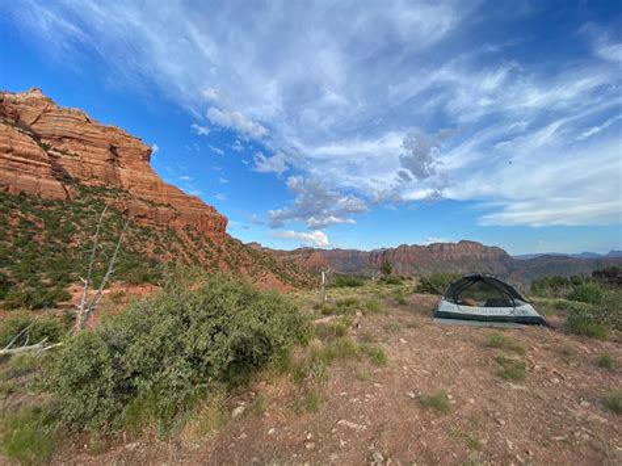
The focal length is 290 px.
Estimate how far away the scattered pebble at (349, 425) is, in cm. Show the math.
Endpoints: (337, 420), (365, 428)
Physical size ≈ 38.7 cm
Size in the image = √((365 − 337)² + (428 − 420)²) = 29 px
Depth = focal length × physical size ÷ size in the image = 290 × 38.7 ÷ 29 = 387.0 cm
